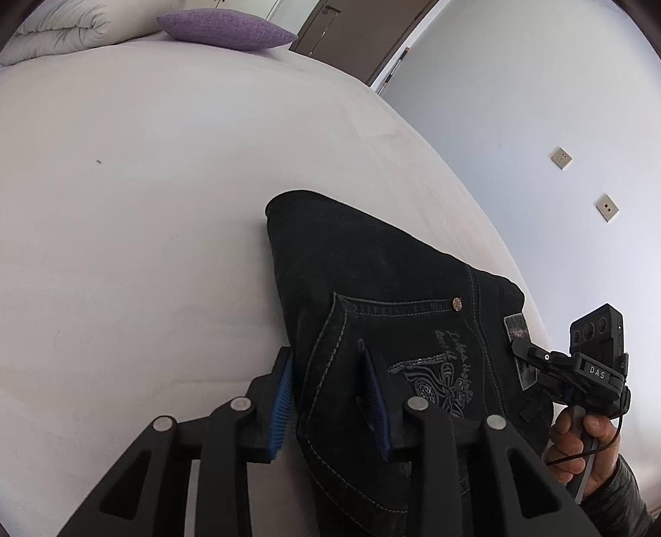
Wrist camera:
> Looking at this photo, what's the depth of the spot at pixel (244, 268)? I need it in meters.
0.147m.
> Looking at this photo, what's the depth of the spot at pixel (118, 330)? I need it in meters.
0.093m.
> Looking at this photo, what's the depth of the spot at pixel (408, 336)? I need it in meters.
0.142m.
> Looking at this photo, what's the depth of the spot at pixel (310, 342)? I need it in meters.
0.115m.
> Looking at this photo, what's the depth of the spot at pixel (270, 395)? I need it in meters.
0.080m.
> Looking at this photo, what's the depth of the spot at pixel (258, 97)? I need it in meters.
0.323m.
